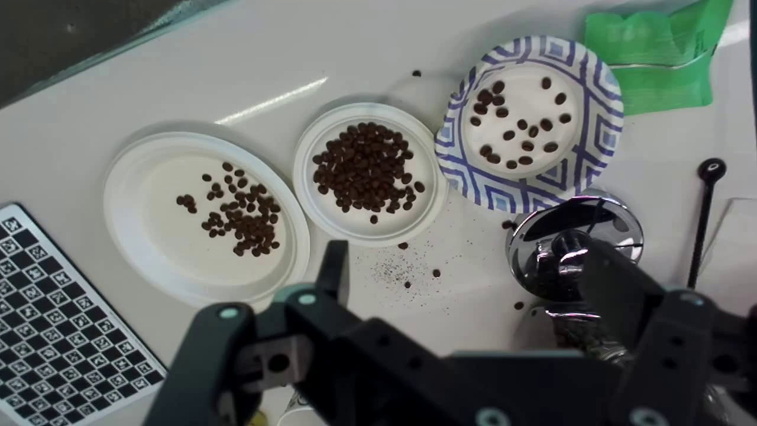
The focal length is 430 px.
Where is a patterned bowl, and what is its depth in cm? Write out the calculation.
Position in the image: (599, 113)
Endpoints: (469, 72), (592, 182)
Size in pixels = √((592 - 469)² + (182 - 72)²) = 165 px
Actual size ≈ 14.2 cm
Distance = focal length · actual size / size in pixels = 430 · 14.2 / 165 = 37.0 cm
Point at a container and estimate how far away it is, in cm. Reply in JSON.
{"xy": [582, 335], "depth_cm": 39.8}
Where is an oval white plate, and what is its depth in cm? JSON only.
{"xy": [159, 248], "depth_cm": 49.5}
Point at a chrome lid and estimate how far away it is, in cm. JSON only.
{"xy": [617, 215], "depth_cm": 41.1}
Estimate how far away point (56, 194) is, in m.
0.477
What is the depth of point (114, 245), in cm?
50.3
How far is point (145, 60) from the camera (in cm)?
39.7
